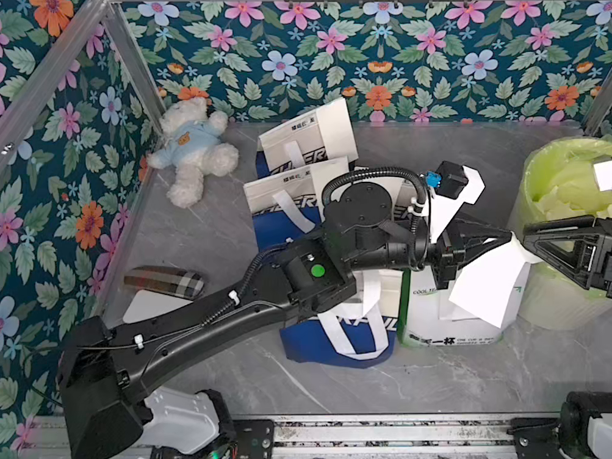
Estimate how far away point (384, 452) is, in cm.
74.9
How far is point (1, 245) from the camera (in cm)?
72.6
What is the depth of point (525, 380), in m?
0.824
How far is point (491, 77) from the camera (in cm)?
115.8
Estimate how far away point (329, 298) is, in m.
0.498
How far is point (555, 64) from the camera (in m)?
1.120
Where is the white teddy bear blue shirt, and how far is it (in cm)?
(194, 149), 107.1 cm
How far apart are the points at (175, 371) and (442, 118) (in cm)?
97.2
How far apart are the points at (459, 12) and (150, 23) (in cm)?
71.0
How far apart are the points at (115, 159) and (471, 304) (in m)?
0.883
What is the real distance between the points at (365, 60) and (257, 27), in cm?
27.0
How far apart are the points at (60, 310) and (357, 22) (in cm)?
85.4
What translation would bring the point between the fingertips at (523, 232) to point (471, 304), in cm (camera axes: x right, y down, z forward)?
-5.1, 9.4, 3.6
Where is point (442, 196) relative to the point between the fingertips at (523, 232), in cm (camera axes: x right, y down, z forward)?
-10.1, -4.4, -3.1
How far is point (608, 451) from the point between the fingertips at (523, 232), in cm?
35.1
